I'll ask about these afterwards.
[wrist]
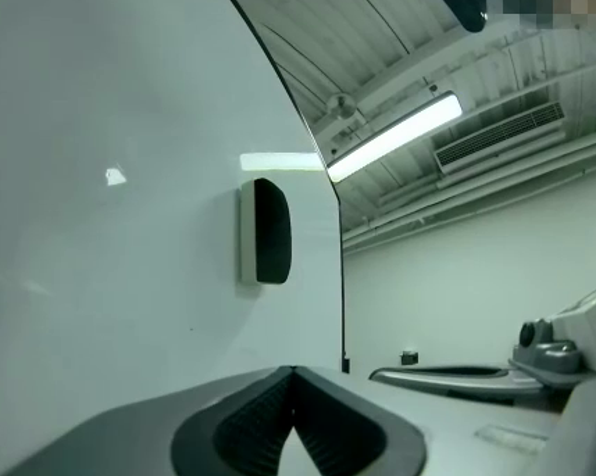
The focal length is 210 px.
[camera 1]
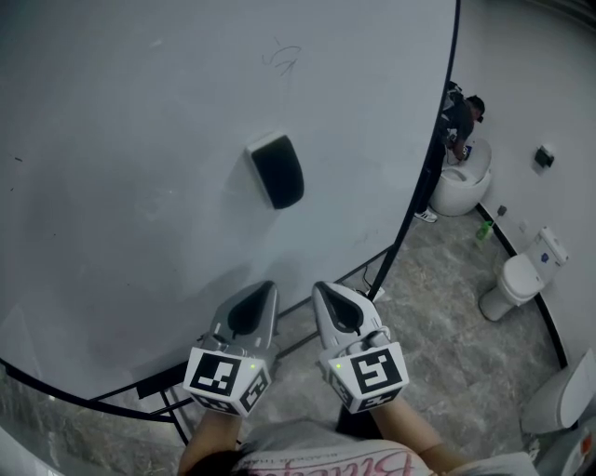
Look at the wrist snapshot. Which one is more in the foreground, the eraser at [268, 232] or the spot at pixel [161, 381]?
the spot at pixel [161, 381]

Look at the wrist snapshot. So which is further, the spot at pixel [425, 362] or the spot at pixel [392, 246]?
the spot at pixel [392, 246]

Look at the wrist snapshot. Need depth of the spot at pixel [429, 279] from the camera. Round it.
71 inches

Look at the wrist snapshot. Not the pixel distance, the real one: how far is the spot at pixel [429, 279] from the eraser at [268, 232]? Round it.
82 inches

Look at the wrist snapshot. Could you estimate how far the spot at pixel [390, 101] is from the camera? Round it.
52 inches

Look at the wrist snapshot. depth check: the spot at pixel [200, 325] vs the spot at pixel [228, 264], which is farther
the spot at pixel [228, 264]

